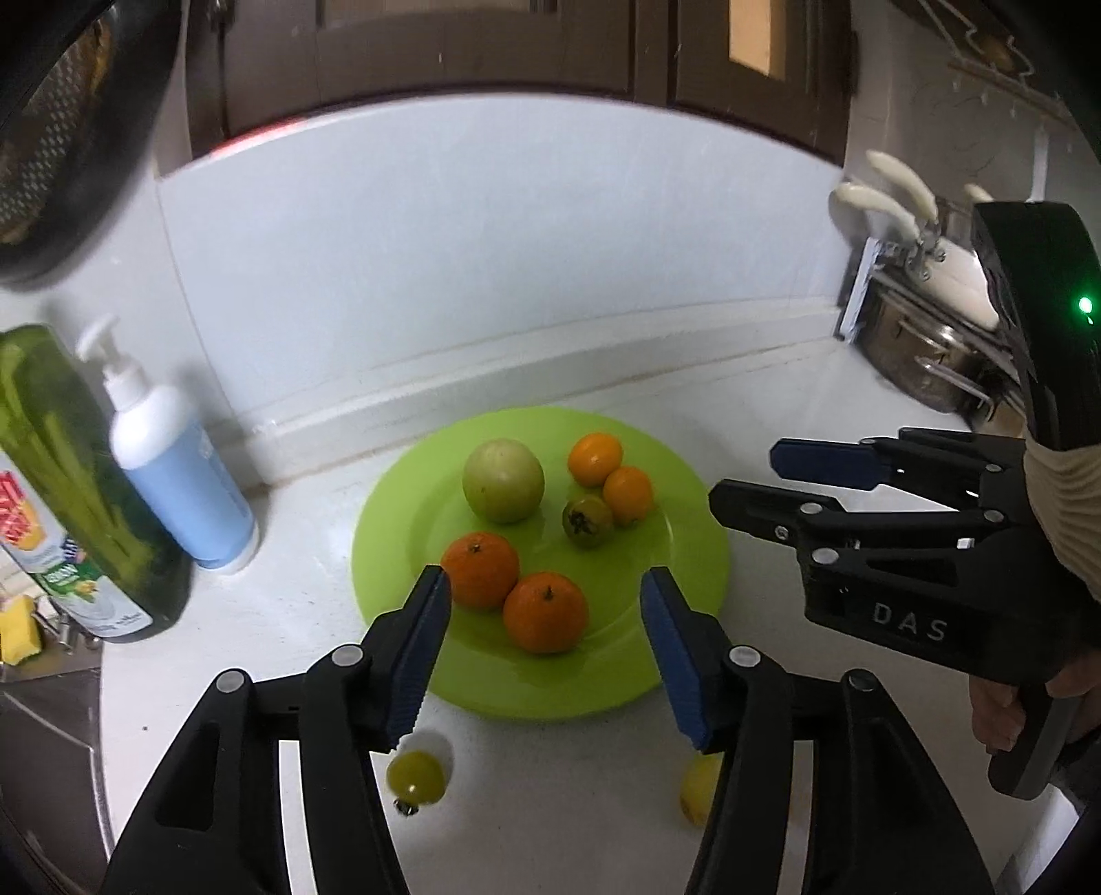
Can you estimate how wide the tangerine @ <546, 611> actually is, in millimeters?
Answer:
41 millimeters
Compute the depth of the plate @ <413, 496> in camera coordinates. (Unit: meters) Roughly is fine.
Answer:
0.27 meters
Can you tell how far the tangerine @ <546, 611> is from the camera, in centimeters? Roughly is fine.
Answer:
19 centimeters
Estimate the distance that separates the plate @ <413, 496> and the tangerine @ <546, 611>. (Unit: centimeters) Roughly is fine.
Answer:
13 centimeters
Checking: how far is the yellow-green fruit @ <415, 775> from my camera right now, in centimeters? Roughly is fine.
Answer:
14 centimeters
